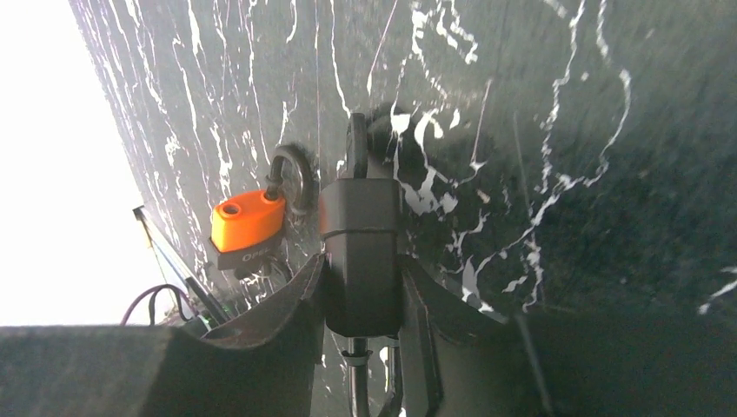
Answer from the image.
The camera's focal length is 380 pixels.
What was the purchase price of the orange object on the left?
The purchase price of the orange object cannot be determined from the photo.

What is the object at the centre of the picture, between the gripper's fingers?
A dark, block-shaped object with a loop, resembling a padlock

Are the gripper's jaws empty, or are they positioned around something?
The gripper's jaws are positioned around an object.

